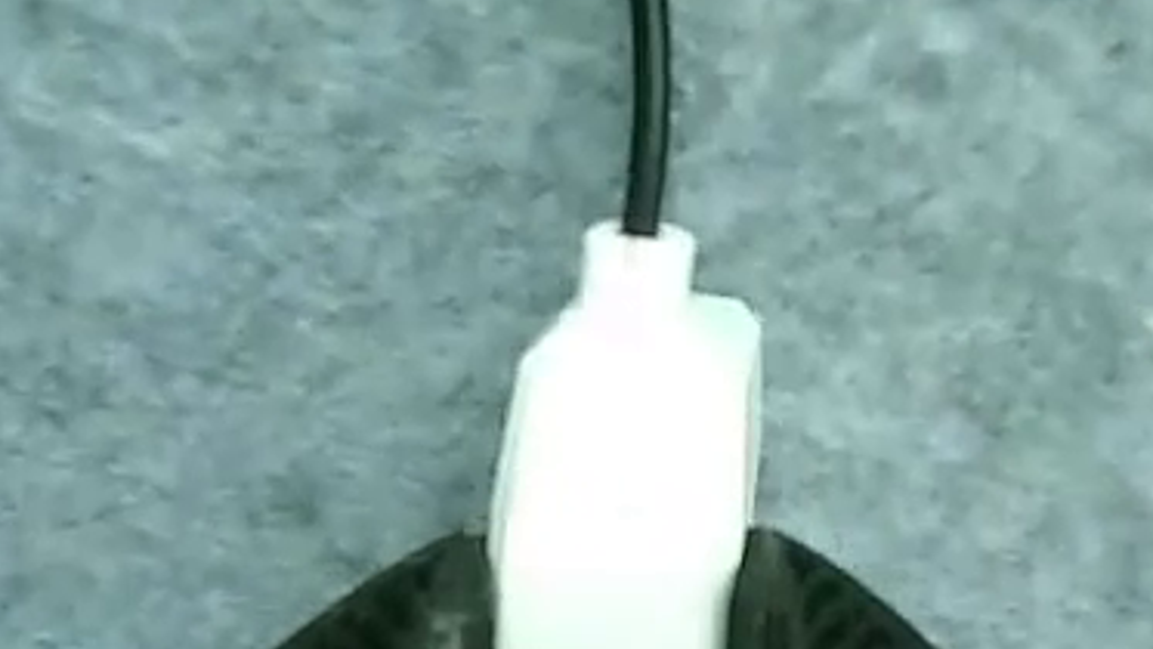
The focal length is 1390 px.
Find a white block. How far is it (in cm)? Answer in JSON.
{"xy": [613, 477], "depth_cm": 12.0}
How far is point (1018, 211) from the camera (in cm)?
13.1
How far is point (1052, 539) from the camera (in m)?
0.14
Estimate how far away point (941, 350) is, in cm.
13.6
